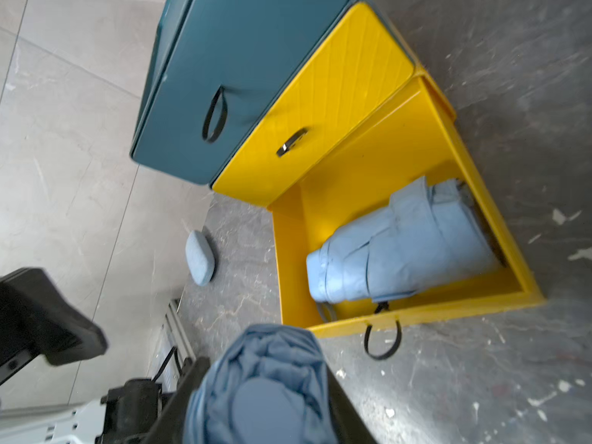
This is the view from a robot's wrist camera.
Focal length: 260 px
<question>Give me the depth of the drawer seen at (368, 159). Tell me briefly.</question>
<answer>Roughly 30.2 centimetres from the viewpoint.</answer>
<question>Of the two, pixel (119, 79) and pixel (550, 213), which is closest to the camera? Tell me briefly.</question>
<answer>The nearer one is pixel (550, 213).</answer>
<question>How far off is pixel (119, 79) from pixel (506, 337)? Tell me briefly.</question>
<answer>Close to 72.5 centimetres.</answer>
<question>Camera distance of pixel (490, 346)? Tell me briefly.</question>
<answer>Pixel (490, 346) sits about 19.6 centimetres away.</answer>
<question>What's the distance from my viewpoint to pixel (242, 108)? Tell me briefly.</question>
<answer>18.9 centimetres, roughly.</answer>
